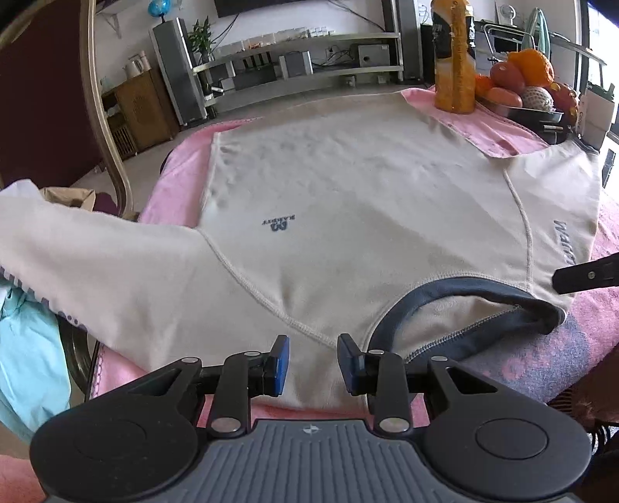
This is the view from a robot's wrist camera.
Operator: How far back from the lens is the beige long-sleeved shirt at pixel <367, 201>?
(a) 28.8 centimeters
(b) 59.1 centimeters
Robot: (a)
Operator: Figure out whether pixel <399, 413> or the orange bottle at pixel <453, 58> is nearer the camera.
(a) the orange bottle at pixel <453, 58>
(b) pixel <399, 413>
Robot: (b)
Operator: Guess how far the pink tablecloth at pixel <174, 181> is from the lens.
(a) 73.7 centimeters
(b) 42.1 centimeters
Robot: (b)
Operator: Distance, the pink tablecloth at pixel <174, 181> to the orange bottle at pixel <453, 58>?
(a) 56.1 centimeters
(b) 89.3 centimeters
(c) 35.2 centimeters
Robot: (a)
